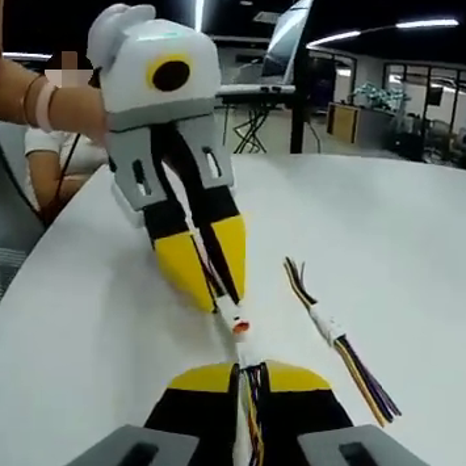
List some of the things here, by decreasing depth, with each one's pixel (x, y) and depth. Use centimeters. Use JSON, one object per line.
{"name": "wooden cabinet", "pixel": [366, 127], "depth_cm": 413.1}
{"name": "multicolored wire bundle", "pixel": [383, 408], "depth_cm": 12.7}

